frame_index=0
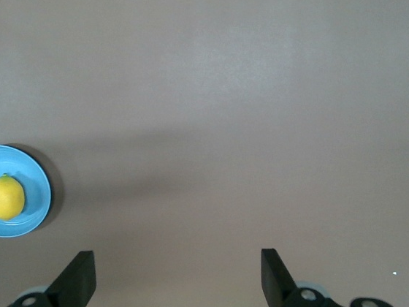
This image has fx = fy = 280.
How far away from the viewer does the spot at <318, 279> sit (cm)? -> approximately 66.8 cm
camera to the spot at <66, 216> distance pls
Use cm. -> approximately 60.7 cm
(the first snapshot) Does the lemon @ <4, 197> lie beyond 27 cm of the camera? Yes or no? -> yes
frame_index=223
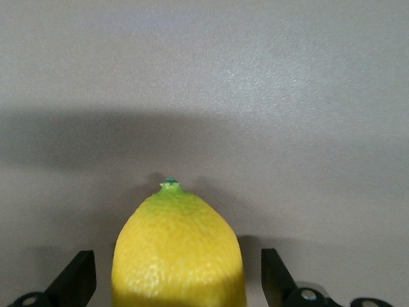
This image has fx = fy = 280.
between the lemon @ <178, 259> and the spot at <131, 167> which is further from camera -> the spot at <131, 167>
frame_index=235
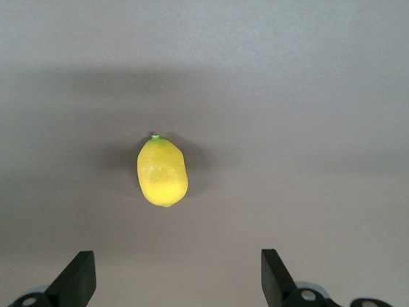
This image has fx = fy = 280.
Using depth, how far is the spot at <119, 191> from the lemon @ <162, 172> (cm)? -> approximately 10.1 cm
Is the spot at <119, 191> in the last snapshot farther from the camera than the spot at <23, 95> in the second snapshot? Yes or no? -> yes
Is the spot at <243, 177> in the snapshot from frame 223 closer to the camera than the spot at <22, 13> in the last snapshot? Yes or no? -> yes
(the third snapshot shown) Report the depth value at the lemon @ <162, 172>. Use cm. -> approximately 33.1 cm
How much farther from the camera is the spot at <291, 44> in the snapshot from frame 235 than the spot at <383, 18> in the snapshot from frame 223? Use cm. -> 19.5 cm
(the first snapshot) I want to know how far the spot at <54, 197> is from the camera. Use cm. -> approximately 59.8 cm
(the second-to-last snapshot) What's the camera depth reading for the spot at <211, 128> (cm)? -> approximately 14.9 cm
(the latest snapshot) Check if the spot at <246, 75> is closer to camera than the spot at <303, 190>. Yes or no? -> yes
